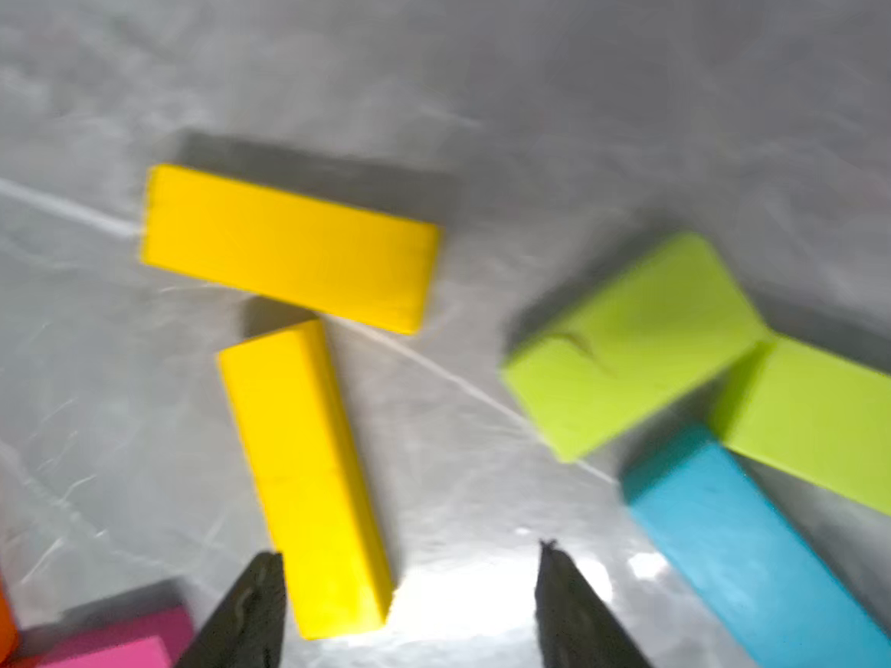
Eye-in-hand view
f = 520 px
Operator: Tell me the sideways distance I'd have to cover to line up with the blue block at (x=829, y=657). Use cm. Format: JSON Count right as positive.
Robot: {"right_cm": 11.2}
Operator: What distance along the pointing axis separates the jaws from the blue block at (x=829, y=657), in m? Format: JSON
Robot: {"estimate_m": 0.017}
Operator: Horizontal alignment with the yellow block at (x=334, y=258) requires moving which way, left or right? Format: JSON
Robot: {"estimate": "left"}
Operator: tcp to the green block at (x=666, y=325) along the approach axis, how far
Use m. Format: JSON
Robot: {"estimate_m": 0.054}
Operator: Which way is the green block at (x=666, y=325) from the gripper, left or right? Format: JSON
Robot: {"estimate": "right"}
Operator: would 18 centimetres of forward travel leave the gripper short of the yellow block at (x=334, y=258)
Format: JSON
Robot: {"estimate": false}
